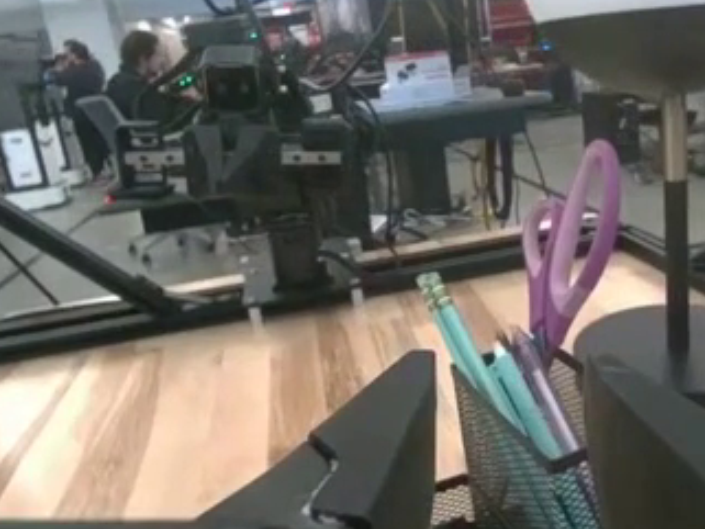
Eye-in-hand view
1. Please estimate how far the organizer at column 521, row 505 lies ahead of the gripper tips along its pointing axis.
5.9in
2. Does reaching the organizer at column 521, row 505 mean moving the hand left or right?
right
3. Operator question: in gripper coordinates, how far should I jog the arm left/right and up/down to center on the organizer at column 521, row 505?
0.9in to the right, 5.9in down
